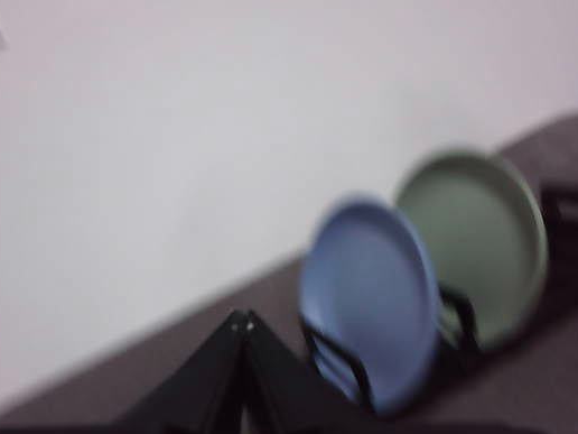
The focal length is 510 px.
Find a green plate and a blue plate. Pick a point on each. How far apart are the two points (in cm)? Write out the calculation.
Green plate: pixel (469, 202), depth ~ 50.6 cm
Blue plate: pixel (370, 288), depth ~ 48.3 cm
Offset across the image ~ 13.3 cm
Depth offset = 50.6 - 48.3 = 2.3 cm
Straight-line distance = sqrt(offset across the image**2 + depth offset**2) = sqrt(13.3**2 + 2.3**2) = 13.5 cm
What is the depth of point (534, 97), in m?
1.003
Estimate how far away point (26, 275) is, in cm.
69.4
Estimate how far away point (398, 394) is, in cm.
41.3
